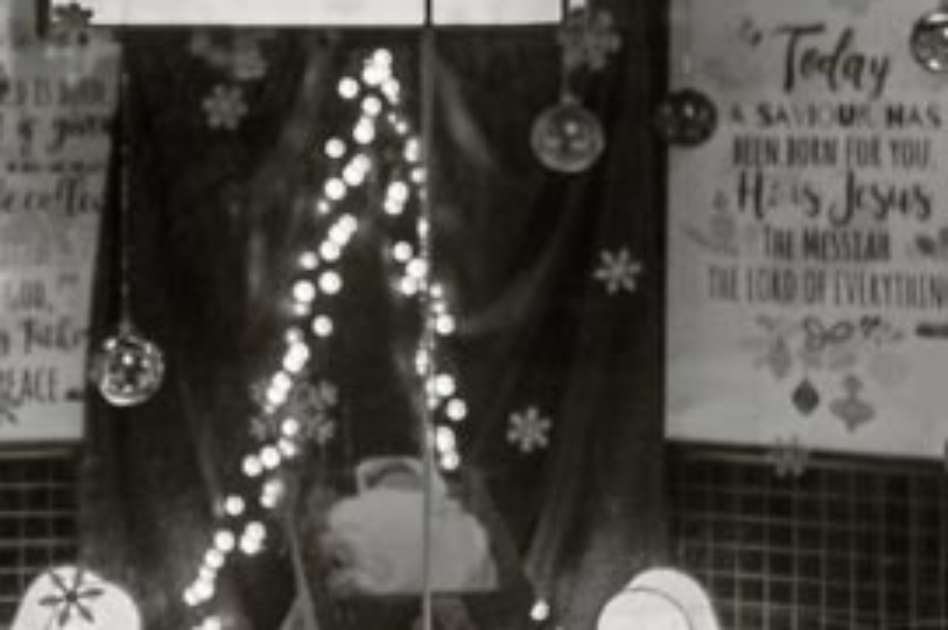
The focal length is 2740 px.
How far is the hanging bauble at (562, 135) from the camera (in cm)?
420.3
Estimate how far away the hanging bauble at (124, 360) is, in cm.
421.9
